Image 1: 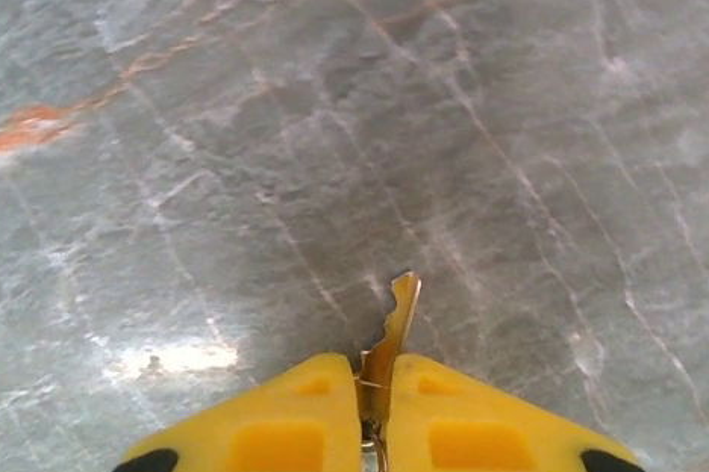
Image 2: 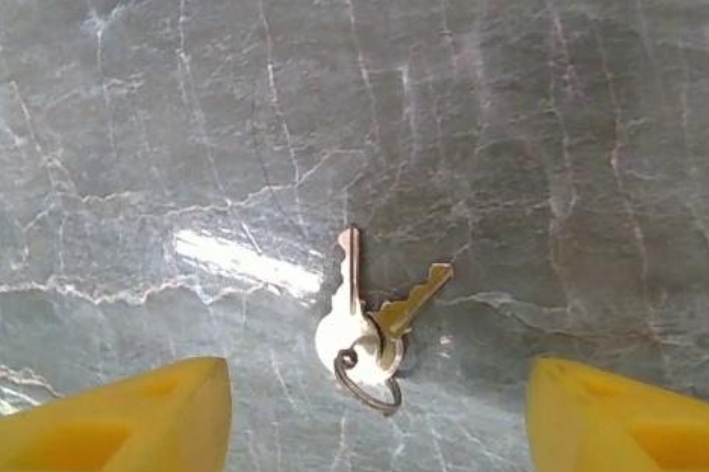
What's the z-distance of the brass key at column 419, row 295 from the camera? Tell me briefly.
Looks like 0.115m.
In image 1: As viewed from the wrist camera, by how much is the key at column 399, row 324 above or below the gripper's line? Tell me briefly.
Just 0.009m up.
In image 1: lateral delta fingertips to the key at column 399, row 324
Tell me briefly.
About 0.003m to the right, I think.
